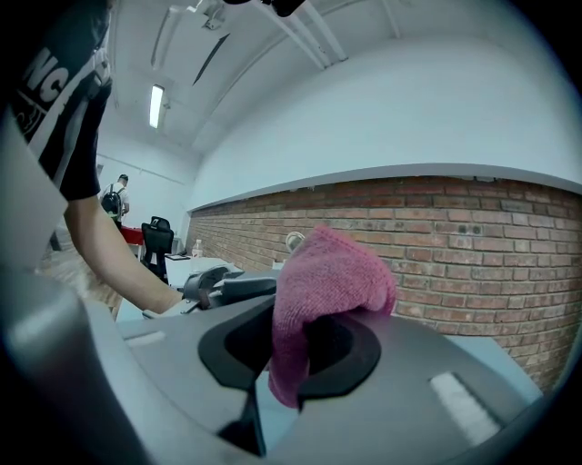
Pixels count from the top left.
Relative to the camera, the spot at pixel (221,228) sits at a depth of 163 cm.
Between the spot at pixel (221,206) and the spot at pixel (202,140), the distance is 256 cm.
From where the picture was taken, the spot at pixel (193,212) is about 301 cm away.
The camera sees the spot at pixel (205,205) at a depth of 200 cm.
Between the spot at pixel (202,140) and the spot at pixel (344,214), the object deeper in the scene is the spot at pixel (202,140).
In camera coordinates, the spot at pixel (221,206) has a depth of 180 cm.
